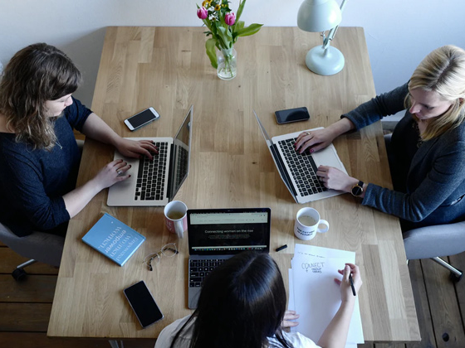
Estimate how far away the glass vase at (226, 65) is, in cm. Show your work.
Edge pixels: (226, 49), (226, 80)
Real size ≈ 13.0 cm
Size in pixels = 80 - 49 = 31 px
Focal length ≈ 490 px
Distance = focal length · real size / size in pixels = 490 · 13.0 / 31 = 205.5 cm
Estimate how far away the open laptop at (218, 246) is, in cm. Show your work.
Edge pixels: (193, 209), (193, 309)
Real size ≈ 31.6 cm
Size in pixels = 309 - 209 = 100 px
Distance = focal length · real size / size in pixels = 490 · 31.6 / 100 = 154.8 cm
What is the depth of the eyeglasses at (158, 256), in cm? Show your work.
Edge pixels: (145, 266), (177, 245)
Real size ≈ 12.1 cm
Size in pixels = √((177 - 145)² + (266 - 245)²) = 38 px
Distance = focal length · real size / size in pixels = 490 · 12.1 / 38 = 156.0 cm
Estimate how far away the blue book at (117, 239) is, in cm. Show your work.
Edge pixels: (92, 225), (134, 253)
Real size ≈ 16.4 cm
Size in pixels = √((134 - 92)² + (253 - 225)²) = 50 px
Distance = focal length · real size / size in pixels = 490 · 16.4 / 50 = 160.7 cm
